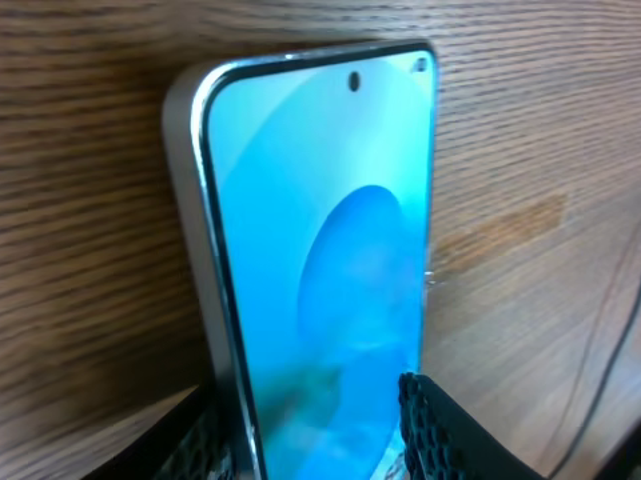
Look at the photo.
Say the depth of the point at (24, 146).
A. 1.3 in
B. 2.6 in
B
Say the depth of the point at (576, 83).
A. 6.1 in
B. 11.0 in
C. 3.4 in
A
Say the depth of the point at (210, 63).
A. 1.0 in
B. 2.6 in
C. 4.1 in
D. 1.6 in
B
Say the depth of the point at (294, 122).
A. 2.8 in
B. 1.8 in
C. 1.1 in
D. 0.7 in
A
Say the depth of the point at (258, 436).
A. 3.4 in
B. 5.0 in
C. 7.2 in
A
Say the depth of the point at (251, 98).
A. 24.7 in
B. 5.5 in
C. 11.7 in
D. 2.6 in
D
